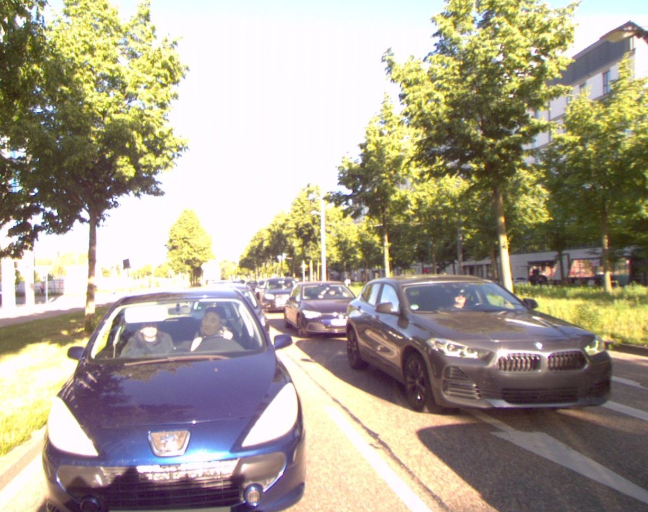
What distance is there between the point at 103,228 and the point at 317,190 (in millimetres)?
32482

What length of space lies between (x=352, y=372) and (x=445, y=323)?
187cm

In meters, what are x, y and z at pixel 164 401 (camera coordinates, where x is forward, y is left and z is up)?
(2.81, 0.99, -0.90)

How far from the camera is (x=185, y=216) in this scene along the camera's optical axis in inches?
2050

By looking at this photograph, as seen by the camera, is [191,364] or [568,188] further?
[568,188]

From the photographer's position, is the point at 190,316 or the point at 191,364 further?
the point at 191,364

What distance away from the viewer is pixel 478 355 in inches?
203

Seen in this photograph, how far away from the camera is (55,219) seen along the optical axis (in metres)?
12.8

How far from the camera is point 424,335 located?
5808 mm

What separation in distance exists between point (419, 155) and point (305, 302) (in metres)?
6.73

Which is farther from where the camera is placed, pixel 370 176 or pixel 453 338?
pixel 370 176

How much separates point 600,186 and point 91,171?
27701mm

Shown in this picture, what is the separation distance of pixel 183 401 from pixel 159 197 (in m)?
14.5

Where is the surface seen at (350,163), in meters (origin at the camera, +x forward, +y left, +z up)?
(25.57, -0.99, 4.61)

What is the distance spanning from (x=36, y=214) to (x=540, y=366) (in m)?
12.4

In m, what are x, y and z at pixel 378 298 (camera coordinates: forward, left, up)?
(7.39, -0.71, -0.64)

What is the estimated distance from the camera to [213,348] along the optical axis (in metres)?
4.68

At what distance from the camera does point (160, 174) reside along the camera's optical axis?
12817 millimetres

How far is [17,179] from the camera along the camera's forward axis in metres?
12.2

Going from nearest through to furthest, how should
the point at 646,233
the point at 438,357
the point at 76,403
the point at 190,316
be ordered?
the point at 76,403, the point at 190,316, the point at 438,357, the point at 646,233

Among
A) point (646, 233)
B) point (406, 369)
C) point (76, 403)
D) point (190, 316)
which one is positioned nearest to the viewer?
point (76, 403)

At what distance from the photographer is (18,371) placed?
769 centimetres

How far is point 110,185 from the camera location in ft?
43.4
